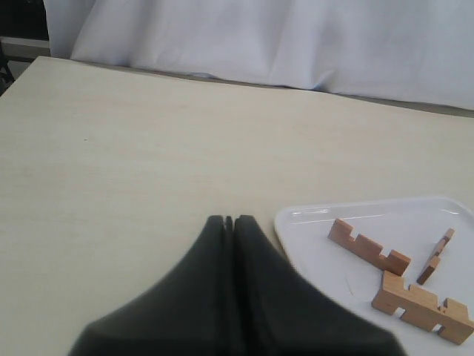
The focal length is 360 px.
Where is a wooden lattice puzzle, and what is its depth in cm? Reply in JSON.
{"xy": [424, 313], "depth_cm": 29.1}
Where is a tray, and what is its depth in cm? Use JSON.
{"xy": [409, 226], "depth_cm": 40.5}
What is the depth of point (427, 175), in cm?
50.4
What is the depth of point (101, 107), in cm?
53.1
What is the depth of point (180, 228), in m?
0.360
